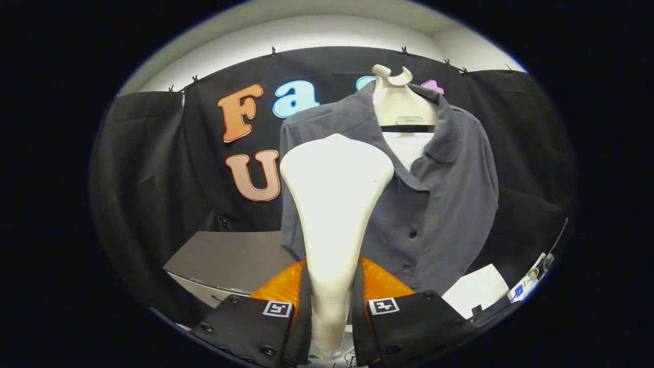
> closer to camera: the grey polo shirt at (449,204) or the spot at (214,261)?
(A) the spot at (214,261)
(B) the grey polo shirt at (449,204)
B
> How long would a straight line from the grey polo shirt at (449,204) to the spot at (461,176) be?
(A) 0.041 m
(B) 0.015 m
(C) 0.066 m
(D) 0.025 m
C
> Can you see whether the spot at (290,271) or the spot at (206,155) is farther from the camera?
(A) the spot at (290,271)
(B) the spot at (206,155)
B
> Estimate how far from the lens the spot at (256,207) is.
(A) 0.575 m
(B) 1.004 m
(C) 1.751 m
B
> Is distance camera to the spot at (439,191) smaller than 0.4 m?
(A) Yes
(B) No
A
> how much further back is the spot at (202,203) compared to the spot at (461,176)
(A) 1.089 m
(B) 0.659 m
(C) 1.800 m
B
